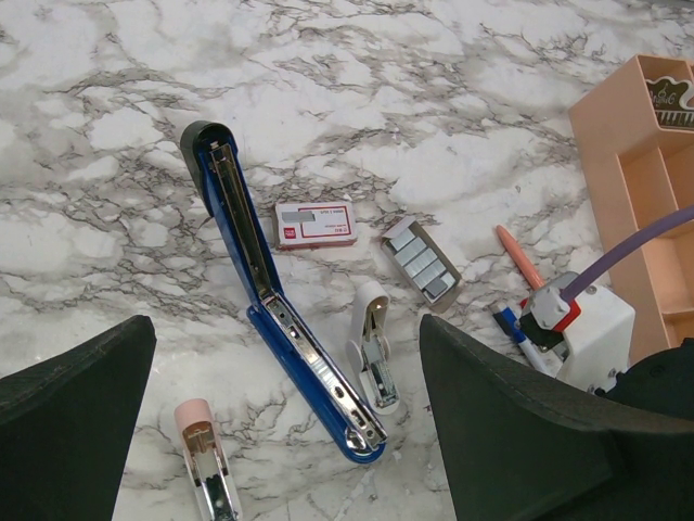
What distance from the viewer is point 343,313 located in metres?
0.397

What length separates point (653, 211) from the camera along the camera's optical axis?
0.479 meters

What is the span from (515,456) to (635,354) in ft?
1.496

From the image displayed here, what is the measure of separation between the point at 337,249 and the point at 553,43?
390 mm

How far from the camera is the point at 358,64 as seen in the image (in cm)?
48.1

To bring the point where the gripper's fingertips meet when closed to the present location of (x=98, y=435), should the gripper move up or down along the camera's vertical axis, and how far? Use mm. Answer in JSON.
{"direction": "down", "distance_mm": 20}

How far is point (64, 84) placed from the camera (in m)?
0.380

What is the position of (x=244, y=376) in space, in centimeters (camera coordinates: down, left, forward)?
(8.9, 7.9, 35.6)

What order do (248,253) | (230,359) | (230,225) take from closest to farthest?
(230,225) → (248,253) → (230,359)

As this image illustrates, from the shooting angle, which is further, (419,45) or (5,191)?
(419,45)

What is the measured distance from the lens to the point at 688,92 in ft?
1.555

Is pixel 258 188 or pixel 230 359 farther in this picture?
pixel 258 188

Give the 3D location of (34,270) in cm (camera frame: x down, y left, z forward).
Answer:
(0.8, 23.4, 33.1)

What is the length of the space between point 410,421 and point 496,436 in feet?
1.018

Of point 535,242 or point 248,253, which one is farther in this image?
point 535,242

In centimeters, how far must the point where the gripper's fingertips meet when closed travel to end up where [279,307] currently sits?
20.9

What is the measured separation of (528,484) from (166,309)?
1.052 ft

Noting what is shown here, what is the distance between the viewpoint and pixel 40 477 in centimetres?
8.0

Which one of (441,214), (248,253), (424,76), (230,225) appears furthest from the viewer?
(424,76)

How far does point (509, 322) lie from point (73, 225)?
37.5 cm

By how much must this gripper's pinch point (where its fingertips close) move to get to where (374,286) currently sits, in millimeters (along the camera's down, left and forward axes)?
(-2, -39, 192)

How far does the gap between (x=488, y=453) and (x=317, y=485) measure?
0.949ft

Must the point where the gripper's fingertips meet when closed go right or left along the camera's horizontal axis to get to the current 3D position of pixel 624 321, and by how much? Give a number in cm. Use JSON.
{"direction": "right", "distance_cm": 17.9}

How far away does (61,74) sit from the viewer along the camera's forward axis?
382 millimetres

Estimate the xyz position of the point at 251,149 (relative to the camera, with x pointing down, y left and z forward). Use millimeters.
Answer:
(-99, 86, 416)

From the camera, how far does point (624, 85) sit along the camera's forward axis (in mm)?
482

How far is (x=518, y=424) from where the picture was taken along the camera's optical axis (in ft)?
0.275
